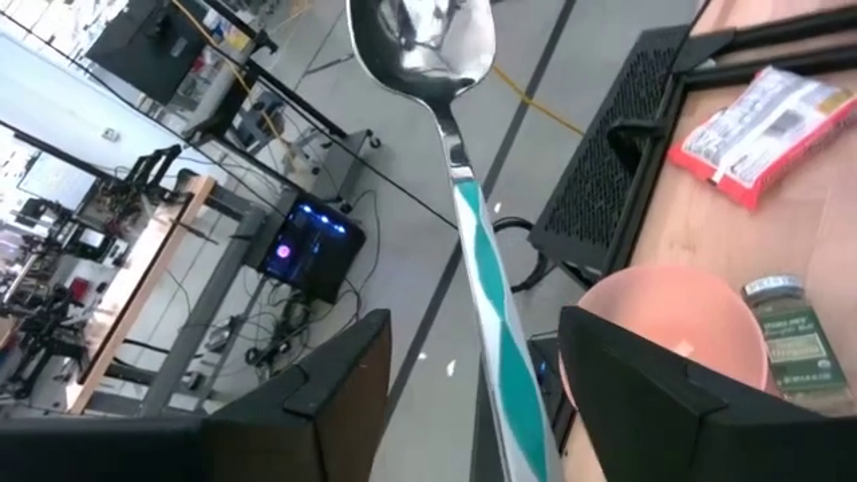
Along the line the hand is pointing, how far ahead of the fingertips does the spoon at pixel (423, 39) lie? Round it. approx. 8 cm
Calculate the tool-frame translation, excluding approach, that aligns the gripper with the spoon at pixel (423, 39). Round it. left: 1 cm, then up: 7 cm
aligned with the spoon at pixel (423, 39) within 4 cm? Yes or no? no
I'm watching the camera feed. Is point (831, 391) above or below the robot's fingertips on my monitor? below
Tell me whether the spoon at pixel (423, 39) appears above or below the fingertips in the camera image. above
